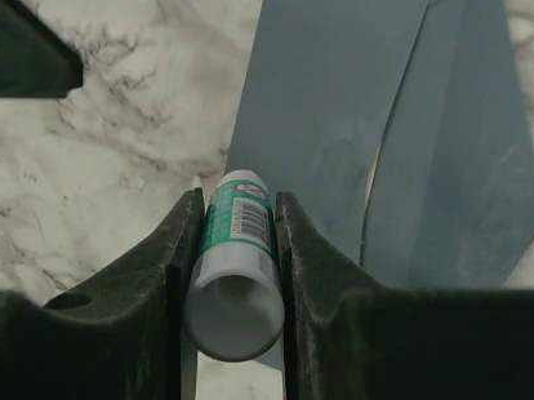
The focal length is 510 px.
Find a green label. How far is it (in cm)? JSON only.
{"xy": [240, 214], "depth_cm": 12.0}
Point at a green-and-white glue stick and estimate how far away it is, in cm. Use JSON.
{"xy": [234, 307], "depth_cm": 9.6}
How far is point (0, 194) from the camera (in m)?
0.36
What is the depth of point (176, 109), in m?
0.31
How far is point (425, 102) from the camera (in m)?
0.26
